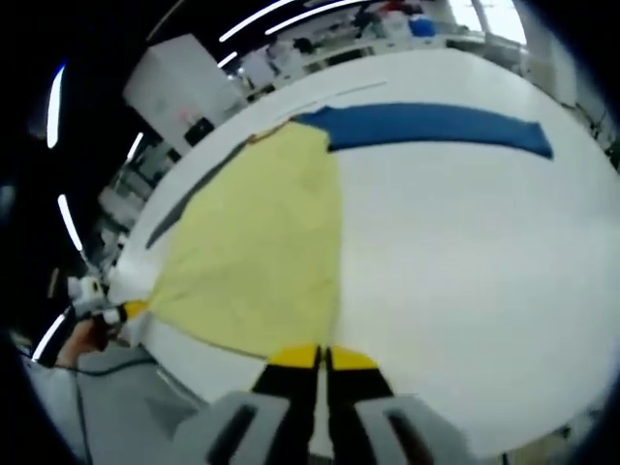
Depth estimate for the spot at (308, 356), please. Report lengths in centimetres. About 9.6 cm.
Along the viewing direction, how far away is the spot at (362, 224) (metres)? About 0.162 m.
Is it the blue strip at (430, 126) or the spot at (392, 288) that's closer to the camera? The spot at (392, 288).
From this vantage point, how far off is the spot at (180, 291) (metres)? About 0.237 m.
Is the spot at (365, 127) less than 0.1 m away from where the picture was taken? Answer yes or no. No.
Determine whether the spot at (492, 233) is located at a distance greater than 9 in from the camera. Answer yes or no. No.
